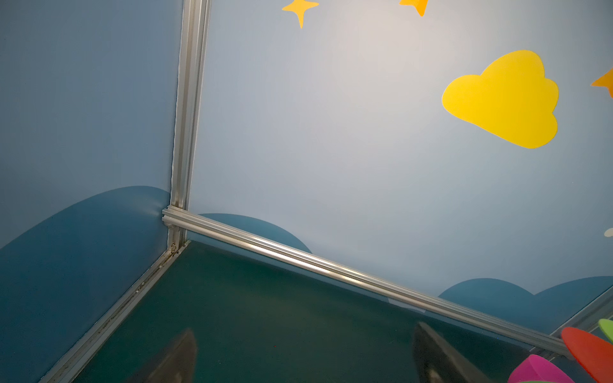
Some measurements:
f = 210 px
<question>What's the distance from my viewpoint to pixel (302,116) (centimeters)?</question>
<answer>Around 44.3 cm.</answer>
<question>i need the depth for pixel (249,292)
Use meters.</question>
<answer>Its depth is about 0.508 m.</answer>
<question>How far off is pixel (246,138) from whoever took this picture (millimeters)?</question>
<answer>Roughly 467 mm.</answer>
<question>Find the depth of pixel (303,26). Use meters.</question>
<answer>The depth is 0.381 m.</answer>
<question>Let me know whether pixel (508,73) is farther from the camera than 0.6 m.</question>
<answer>no</answer>
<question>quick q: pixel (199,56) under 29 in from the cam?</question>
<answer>yes</answer>
